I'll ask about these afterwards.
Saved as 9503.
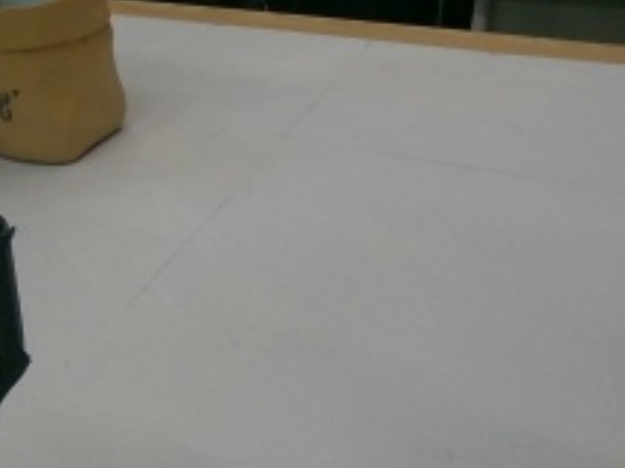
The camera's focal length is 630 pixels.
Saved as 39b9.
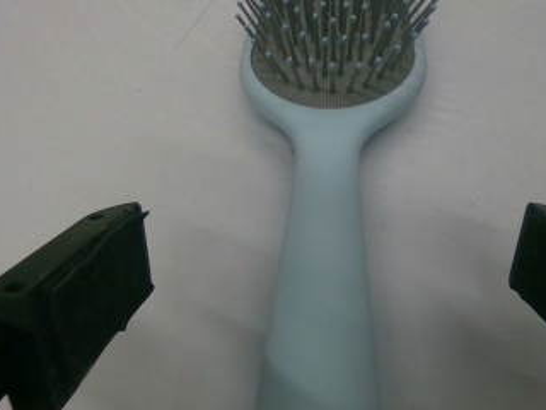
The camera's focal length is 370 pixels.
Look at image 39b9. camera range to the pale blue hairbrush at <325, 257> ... 9.8cm
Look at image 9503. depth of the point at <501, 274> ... 22.9cm
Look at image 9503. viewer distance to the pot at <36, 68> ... 26.9cm
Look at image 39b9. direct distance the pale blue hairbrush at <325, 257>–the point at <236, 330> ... 3.8cm
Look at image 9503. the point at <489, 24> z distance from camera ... 164.3cm
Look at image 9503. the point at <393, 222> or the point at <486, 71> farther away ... the point at <486, 71>
